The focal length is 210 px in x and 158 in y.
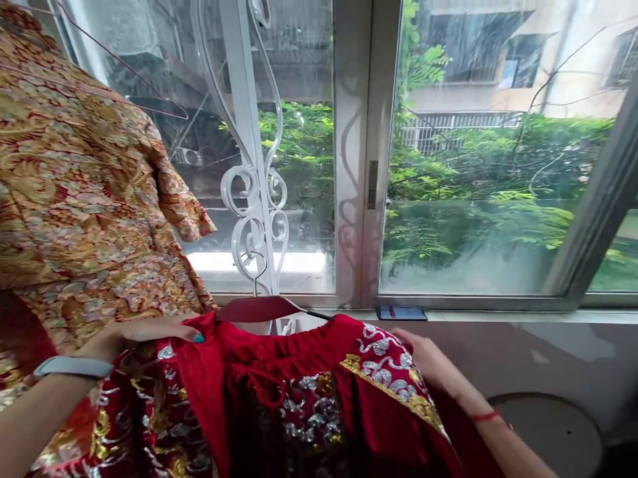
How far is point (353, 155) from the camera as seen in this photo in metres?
0.588

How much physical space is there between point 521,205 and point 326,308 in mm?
2027

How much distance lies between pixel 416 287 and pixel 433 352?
499 millimetres

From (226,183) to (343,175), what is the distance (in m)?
0.432

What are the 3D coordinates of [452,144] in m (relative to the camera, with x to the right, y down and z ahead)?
(3.354, -3.137, 5.029)

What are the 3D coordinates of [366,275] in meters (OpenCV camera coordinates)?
(0.171, 0.175, 0.757)

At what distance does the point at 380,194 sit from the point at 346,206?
11.4 cm

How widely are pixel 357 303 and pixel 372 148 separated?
69.1 cm

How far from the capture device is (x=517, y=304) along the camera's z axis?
30.10 inches

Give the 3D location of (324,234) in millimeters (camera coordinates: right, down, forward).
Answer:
(21, -22, 729)

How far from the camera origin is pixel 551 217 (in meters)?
1.688

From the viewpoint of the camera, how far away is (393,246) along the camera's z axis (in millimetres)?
2537

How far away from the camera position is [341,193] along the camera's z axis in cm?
64.0

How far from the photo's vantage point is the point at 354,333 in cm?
29.1

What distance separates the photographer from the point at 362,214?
0.661 metres

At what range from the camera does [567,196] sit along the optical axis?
7.375 feet

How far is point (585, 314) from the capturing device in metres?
0.738
